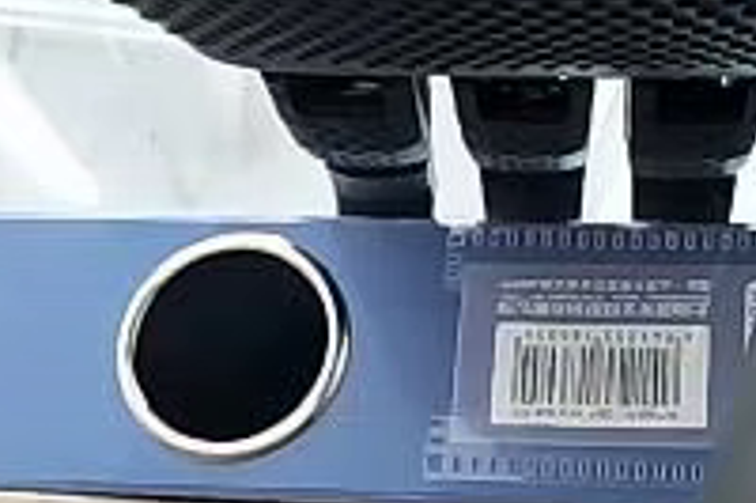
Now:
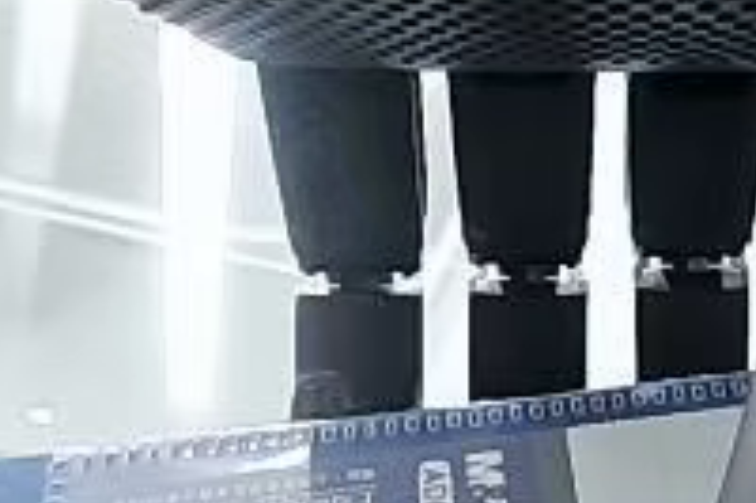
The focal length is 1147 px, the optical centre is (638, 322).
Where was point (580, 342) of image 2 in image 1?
out of view
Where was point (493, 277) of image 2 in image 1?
out of view
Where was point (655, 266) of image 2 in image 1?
out of view
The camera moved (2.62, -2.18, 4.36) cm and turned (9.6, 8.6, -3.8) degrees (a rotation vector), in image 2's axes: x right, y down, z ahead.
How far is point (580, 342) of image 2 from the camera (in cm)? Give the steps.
Same point in image 1: out of view, so can't triangulate
Depth by eye ≈ 15.6 cm
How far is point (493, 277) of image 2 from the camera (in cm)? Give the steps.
Same point in image 1: out of view, so can't triangulate
Depth by eye ≈ 14.8 cm
